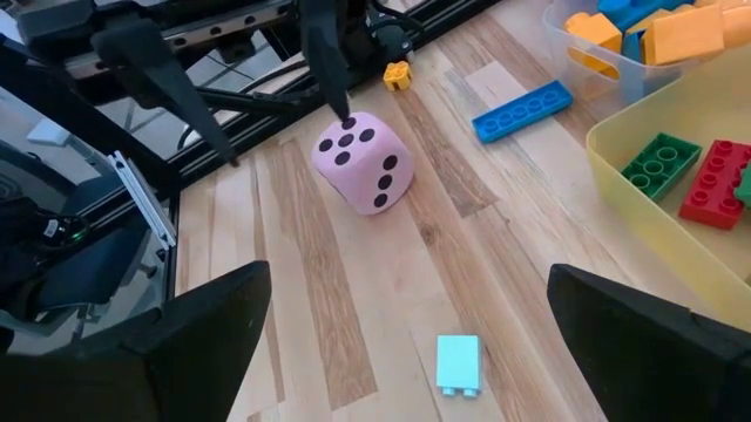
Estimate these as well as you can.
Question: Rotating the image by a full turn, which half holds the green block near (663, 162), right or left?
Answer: Right

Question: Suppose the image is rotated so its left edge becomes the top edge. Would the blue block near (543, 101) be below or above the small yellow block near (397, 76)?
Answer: Below

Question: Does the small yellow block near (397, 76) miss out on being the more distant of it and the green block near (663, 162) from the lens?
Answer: No

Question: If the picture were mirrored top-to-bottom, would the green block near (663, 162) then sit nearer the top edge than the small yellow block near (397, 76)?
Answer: Yes

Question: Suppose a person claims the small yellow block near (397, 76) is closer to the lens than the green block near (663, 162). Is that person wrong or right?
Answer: Wrong

